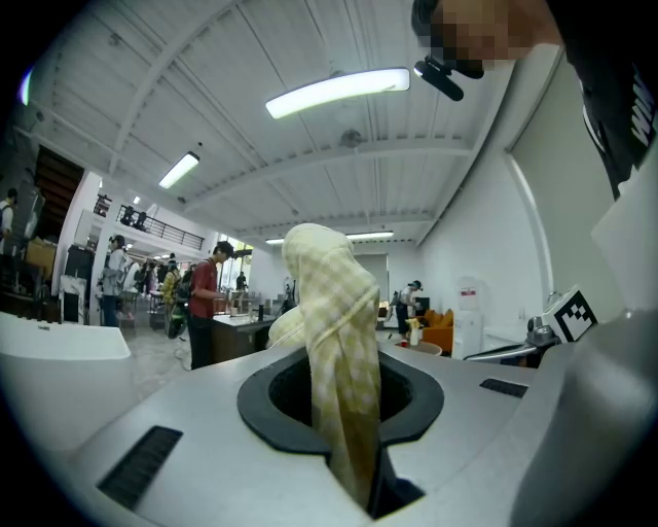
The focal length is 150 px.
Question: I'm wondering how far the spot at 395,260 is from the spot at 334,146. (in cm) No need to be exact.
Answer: 396

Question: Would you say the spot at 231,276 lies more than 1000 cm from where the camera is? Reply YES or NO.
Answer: NO

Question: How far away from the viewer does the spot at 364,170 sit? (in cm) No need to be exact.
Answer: 209

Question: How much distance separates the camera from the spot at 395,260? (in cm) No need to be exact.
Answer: 482

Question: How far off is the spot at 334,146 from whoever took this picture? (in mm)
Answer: 1692

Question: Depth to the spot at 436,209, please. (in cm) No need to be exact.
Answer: 277

